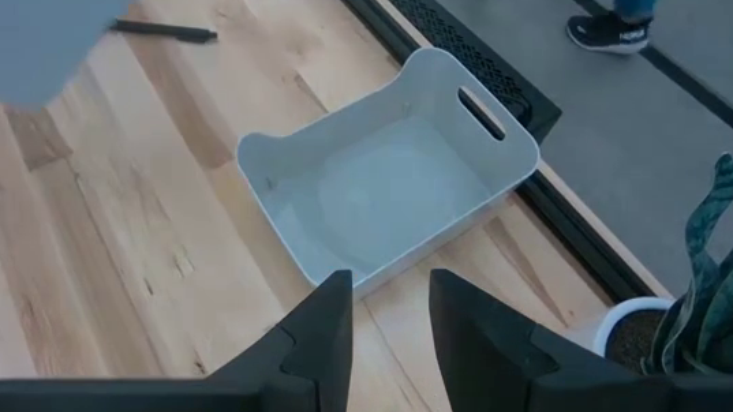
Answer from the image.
1. The spot at pixel <638, 17> is how far from the camera (millimeters)?
~1609 mm
2. Camera distance of the spot at pixel <86, 137> (millimeters)?
~402 mm
3. Give the depth of the spot at pixel <210, 146> relative to the camera. I need it in millimeters.
~407 mm
4. The spot at pixel <303, 70> from the spot at pixel <210, 146>, distance (millimeters)?
~126 mm
5. The spot at pixel <609, 164> is how far from the camera (millimeters)?
~1491 mm
6. Are the camera and the spot at pixel <303, 70> separated by more than 210 mm? Yes or no?
yes
7. In this image, is the spot at pixel <32, 295> over 700 mm away from the camera? Yes or no?
no
8. How far are the spot at pixel <624, 223> and the spot at pixel <32, 295> from each other (millimeters)?
~1500 mm
